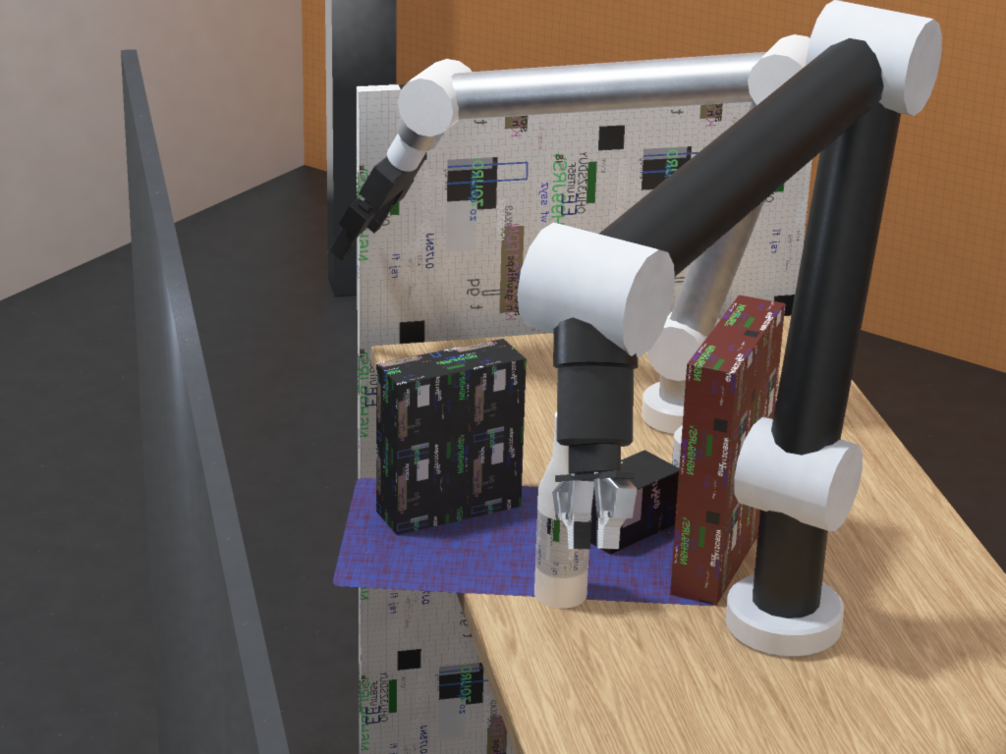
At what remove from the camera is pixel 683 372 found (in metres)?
2.79

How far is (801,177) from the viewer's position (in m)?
3.12

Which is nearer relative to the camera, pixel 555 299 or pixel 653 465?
pixel 555 299

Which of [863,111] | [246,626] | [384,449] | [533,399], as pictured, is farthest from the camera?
[533,399]

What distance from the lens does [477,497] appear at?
261.8 cm

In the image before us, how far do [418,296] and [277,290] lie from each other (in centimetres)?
220.1

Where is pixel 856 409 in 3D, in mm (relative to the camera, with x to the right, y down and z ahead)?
(473, 44, 2908)

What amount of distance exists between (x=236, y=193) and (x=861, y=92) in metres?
3.77

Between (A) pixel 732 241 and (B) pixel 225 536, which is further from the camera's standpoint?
(A) pixel 732 241

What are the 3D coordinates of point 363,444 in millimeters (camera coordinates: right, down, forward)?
(-202, 98, 3160)

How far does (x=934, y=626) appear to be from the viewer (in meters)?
2.44

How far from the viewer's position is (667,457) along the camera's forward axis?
2778 millimetres

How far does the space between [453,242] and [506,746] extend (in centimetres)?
88.7

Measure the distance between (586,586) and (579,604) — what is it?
0.075 feet

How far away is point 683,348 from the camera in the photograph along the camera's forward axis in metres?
2.78

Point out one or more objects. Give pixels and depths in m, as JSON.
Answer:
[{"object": "box", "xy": [449, 435], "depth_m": 2.560}]

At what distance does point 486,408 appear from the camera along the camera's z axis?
2568mm

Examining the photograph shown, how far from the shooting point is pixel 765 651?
7.809ft
